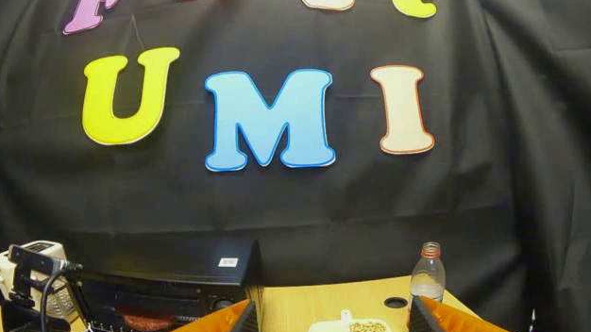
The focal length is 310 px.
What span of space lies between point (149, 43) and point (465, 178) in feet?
3.232

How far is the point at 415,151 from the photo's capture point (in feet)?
2.400

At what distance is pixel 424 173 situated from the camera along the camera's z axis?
0.733 metres

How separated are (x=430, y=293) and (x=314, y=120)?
0.512 m

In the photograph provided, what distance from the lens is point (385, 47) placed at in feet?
2.475

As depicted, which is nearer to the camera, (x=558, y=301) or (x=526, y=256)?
(x=558, y=301)

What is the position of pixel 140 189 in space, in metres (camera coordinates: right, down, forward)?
(-0.409, 0.064, 0.723)

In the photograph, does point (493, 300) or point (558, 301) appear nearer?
point (558, 301)

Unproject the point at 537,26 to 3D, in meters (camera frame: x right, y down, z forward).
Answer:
(0.646, -0.454, 0.554)

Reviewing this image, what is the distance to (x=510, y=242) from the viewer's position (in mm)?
712

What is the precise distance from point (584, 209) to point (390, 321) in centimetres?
55.1

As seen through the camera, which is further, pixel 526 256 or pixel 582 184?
pixel 526 256

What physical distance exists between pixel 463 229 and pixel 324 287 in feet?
1.361

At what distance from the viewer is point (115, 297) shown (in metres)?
0.388

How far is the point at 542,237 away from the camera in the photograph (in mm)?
571

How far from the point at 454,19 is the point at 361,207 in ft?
2.420

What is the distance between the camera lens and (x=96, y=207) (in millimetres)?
715

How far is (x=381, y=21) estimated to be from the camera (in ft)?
2.495

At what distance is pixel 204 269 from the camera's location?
43.2cm

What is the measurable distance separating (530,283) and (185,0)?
138.8 centimetres

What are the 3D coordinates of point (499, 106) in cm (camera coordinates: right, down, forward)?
(59.7, -21.1, 73.9)
